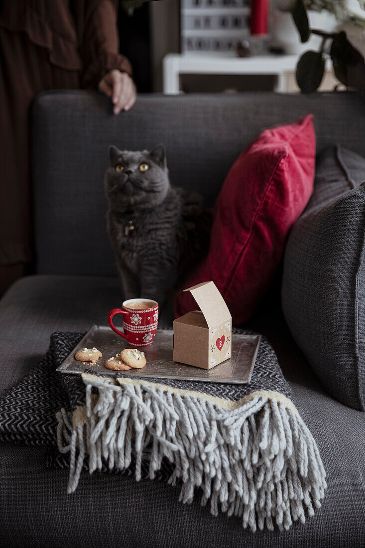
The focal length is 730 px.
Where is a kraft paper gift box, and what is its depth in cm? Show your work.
Pixel: (203, 330)
Edges: (197, 366), (212, 281)
Size in the image = √((212 − 197)² + (366 − 281)²) = 86 px
True size ≈ 15.8 cm
Depth = focal length × true size / size in the image = 730 × 15.8 / 86 = 134.1 cm
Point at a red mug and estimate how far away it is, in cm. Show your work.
Pixel: (137, 322)
Edges: (113, 308), (155, 334)
Size in the image = √((155 − 113)² + (334 − 308)²) = 49 px
True size ≈ 9.8 cm
Depth = focal length × true size / size in the image = 730 × 9.8 / 49 = 146.0 cm
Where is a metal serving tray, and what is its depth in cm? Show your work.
Pixel: (165, 358)
Edges: (70, 353), (254, 363)
Size in the image = √((254 − 70)² + (363 − 353)²) = 184 px
True size ≈ 35.2 cm
Depth = focal length × true size / size in the image = 730 × 35.2 / 184 = 139.7 cm
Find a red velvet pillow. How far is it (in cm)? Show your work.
Pixel: (257, 216)
Edges: (176, 317), (309, 114)
Size in the image = √((309 − 176)² + (317 − 114)²) = 243 px
True size ≈ 54.8 cm
Depth = focal length × true size / size in the image = 730 × 54.8 / 243 = 164.6 cm
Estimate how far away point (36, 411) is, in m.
1.324
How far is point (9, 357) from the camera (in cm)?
162.5
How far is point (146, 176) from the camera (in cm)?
175.2
